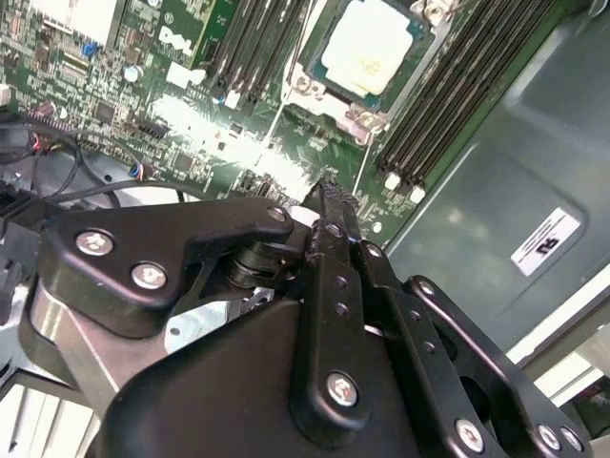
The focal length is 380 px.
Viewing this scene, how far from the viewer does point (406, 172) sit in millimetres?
257

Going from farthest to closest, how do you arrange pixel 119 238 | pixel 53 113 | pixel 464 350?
1. pixel 53 113
2. pixel 464 350
3. pixel 119 238

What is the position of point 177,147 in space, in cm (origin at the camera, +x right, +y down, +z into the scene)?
(-8.6, -5.4, 25.8)

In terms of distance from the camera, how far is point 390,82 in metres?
0.231

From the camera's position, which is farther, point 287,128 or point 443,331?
point 287,128

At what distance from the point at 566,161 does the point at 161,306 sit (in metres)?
0.183

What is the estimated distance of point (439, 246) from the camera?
23.3cm

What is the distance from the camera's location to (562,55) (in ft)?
0.685

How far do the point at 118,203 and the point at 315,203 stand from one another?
17.9 cm

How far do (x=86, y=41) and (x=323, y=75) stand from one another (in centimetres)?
14.4

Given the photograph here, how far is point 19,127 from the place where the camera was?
251 millimetres

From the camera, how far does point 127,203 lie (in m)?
0.294

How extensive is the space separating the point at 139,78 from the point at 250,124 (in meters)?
0.074

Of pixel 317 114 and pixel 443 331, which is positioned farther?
pixel 317 114

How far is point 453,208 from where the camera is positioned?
0.238 metres

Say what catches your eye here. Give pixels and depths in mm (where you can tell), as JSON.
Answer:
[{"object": "thin wire lever", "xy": [365, 157]}, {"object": "cpu", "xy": [373, 48], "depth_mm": 218}]

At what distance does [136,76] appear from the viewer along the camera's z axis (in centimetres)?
22.9

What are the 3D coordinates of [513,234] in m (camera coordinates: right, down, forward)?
(0.101, 0.003, 0.180)
